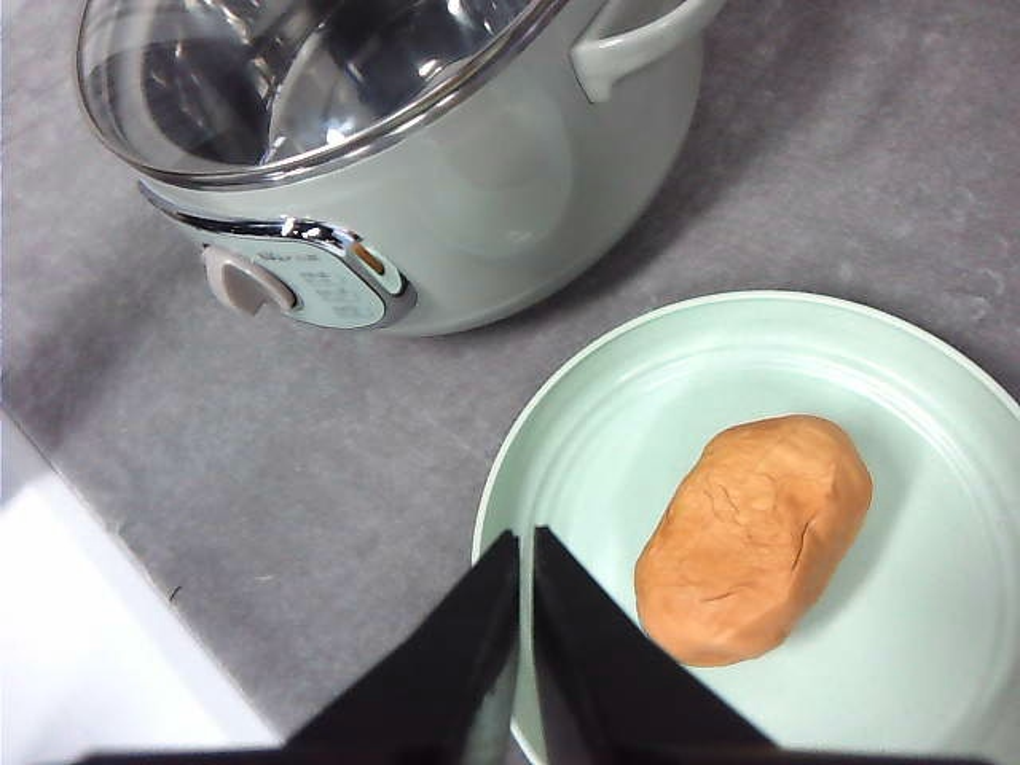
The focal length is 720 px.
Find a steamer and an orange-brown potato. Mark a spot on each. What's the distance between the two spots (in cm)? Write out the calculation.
Steamer: pixel (480, 192), depth ~ 24.8 cm
Orange-brown potato: pixel (753, 537), depth ~ 21.7 cm
Difference across the image ~ 14.0 cm
Depth difference = 24.8 - 21.7 = 3.1 cm
Distance = sqrt(difference across the image**2 + depth difference**2) = sqrt(14.0**2 + 3.1**2) = 14.3 cm
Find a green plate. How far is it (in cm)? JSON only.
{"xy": [638, 415], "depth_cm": 29.9}
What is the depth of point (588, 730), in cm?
7.1
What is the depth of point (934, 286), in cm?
28.3
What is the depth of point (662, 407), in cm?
29.7
